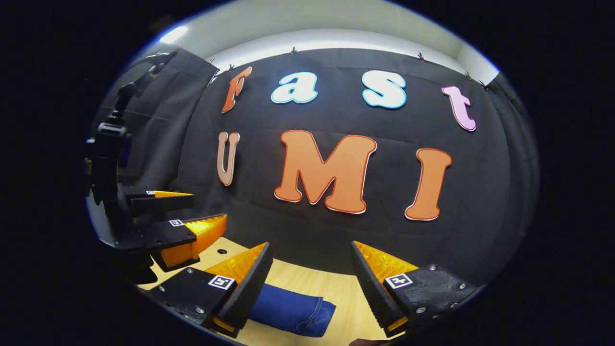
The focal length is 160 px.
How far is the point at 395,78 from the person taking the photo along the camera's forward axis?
1.432ft

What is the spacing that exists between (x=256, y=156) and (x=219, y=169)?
0.765 feet

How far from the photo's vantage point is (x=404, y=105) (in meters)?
0.439

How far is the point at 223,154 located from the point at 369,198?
2.155 ft

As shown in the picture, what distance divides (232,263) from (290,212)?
0.475 metres

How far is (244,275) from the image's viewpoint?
0.075 m

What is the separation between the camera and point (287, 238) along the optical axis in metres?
0.577

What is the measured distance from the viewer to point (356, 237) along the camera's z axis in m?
0.508

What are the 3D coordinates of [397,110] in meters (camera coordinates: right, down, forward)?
(0.327, -0.276, 0.449)

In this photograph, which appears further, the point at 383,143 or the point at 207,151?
the point at 207,151

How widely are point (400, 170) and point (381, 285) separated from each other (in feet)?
1.613

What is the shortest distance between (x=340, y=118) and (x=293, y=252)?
2.061ft

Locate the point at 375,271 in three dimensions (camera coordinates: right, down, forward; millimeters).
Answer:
(46, 73, 79)

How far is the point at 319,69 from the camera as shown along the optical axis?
50.9cm

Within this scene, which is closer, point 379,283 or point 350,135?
point 379,283

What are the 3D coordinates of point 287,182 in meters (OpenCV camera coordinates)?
(-0.075, 0.024, 0.544)

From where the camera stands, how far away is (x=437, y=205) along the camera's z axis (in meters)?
0.424

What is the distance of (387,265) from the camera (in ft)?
0.272

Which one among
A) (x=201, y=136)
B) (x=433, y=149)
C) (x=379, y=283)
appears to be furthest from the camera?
(x=201, y=136)

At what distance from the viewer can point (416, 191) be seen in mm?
447

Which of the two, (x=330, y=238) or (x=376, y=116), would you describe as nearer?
(x=376, y=116)

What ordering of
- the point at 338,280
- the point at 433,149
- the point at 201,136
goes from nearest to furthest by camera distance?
the point at 433,149, the point at 338,280, the point at 201,136

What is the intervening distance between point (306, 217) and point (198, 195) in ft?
1.953
